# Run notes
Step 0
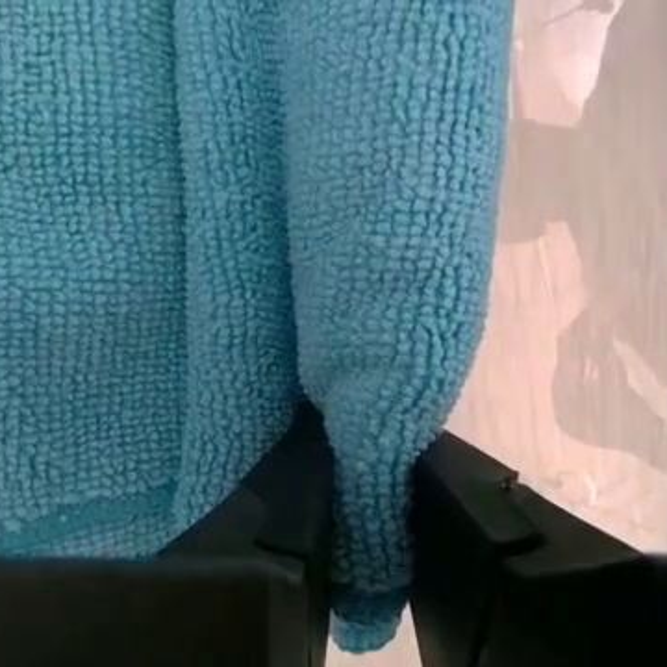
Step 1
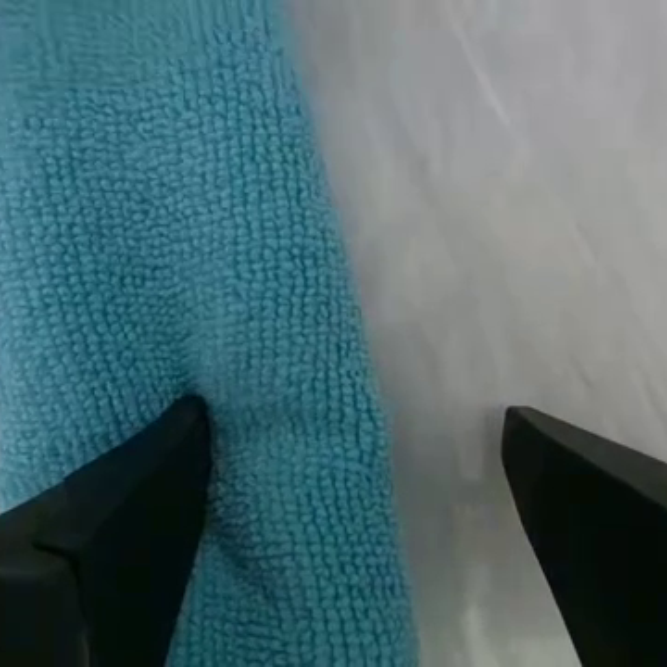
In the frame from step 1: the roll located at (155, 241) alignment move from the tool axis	1.5 inches left and 1.3 inches up
